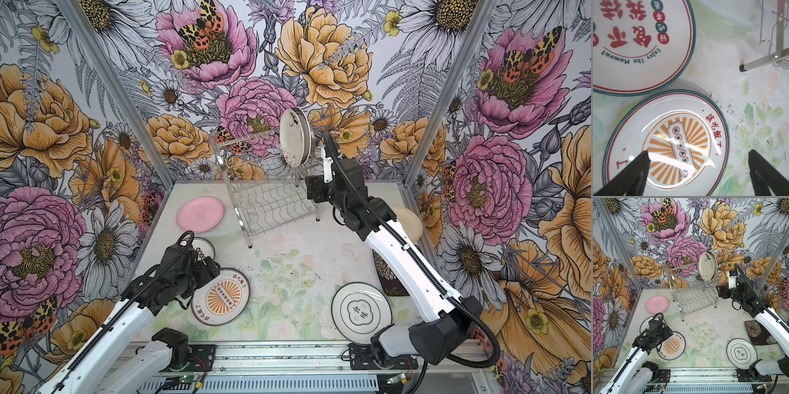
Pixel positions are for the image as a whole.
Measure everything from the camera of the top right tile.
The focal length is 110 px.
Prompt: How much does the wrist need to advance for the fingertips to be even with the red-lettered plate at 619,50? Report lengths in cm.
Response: That'd be 10.8 cm.

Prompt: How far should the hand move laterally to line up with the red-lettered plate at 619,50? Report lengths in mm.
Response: Roughly 113 mm to the left.

